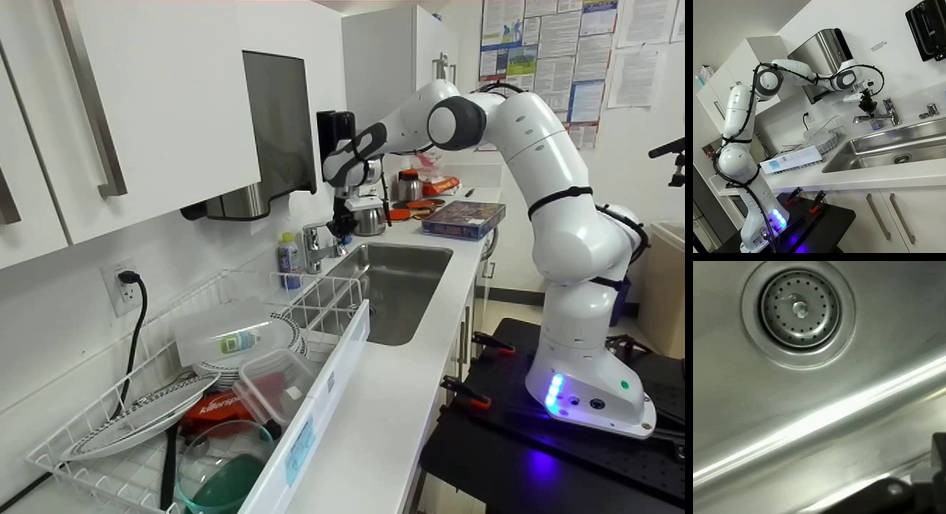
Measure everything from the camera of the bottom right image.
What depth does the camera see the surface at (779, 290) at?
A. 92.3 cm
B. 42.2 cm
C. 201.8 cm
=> B
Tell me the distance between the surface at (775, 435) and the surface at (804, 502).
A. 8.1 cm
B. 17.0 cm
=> A
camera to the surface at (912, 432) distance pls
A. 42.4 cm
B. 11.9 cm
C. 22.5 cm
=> A
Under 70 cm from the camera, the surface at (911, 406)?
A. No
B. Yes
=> B
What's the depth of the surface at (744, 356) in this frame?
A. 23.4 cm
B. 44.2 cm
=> B
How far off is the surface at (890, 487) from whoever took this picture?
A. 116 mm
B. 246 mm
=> A
